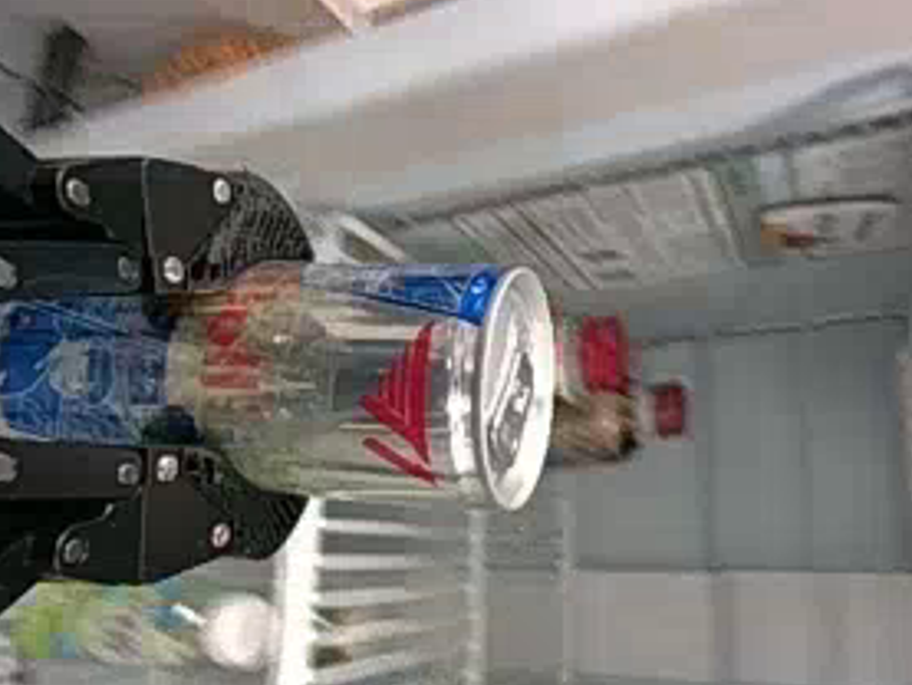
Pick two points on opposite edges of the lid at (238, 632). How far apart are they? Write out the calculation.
Real size ≈ 4.3 cm
Opposite edges: (238, 594), (238, 670)
Apparent size = 670 - 594 = 76 px
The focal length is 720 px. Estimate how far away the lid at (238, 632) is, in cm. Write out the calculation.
Distance = focal length × real size / apparent size = 720 × 4.3 / 76 = 40.7 cm
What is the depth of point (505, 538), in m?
0.592
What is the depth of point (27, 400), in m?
0.158
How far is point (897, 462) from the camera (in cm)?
54.3
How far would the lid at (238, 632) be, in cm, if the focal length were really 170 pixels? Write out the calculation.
Distance = focal length × real size / apparent size = 170 × 4.3 / 76 = 9.6 cm
